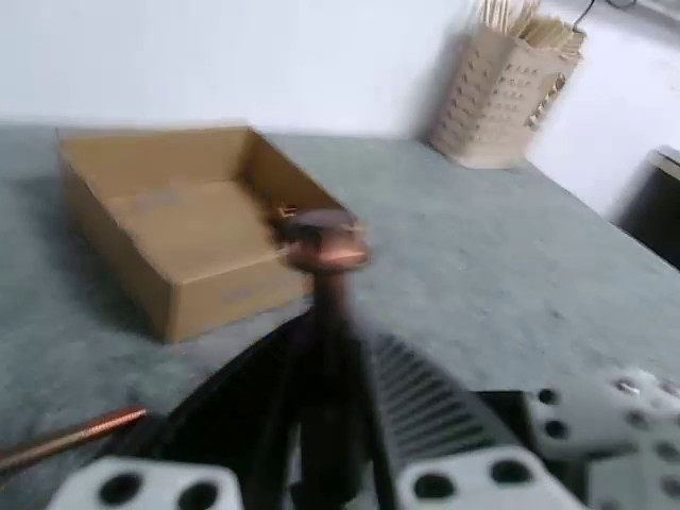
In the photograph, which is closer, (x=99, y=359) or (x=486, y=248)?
(x=99, y=359)

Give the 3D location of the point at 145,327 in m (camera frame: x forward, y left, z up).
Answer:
(0.259, 0.105, -0.040)

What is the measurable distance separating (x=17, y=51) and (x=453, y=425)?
18.46 inches

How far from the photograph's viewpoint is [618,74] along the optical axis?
0.87m

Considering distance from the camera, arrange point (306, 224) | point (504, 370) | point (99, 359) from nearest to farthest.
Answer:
point (306, 224) → point (99, 359) → point (504, 370)

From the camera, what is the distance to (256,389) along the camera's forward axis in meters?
0.10

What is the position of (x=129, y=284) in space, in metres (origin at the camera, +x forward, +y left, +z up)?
(0.271, 0.119, -0.018)

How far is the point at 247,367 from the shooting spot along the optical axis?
0.11 m

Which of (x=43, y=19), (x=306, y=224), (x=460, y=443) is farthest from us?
(x=43, y=19)

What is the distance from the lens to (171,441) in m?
0.09

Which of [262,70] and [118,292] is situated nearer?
[118,292]

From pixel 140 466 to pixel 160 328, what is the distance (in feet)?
0.64

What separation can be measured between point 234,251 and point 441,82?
17.47 inches

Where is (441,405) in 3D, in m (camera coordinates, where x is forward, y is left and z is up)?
(0.092, -0.019, -0.029)

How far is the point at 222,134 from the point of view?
40.5cm

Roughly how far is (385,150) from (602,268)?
25.3cm

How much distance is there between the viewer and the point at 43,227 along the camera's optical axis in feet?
0.95

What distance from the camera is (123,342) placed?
24.7 cm

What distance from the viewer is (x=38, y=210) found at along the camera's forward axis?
0.30 meters

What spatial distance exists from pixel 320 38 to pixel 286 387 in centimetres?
52.2

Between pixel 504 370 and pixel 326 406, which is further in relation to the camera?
pixel 504 370

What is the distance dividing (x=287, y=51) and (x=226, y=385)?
50.3cm

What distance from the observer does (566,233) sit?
0.52 meters
